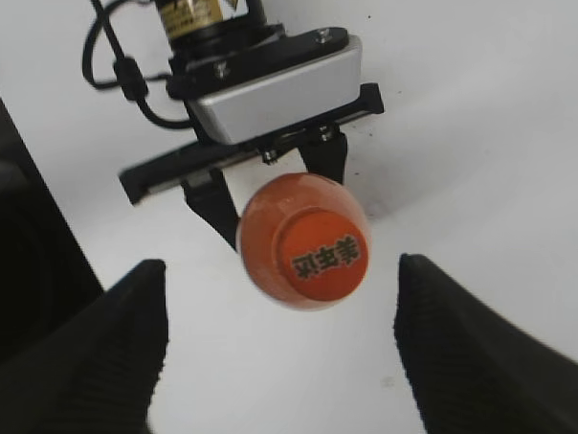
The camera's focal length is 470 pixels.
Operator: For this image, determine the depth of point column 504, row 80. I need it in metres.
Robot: about 0.397 meters
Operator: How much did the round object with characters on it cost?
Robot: I can't tell its price from the photo.
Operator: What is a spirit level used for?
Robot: A spirit level is used to check whether a surface is perfectly horizontal or vertical.
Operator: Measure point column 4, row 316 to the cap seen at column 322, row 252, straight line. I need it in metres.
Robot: about 0.466 meters
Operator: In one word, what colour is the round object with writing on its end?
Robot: Orange
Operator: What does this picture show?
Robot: A round orange object with dark characters on it sits in front of a black and silver mechanical device with a cable, above a pale surface, with blurry dark shapes at the edges.
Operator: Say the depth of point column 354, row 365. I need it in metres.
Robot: about 0.396 meters
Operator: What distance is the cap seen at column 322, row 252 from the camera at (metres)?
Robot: about 0.147 meters
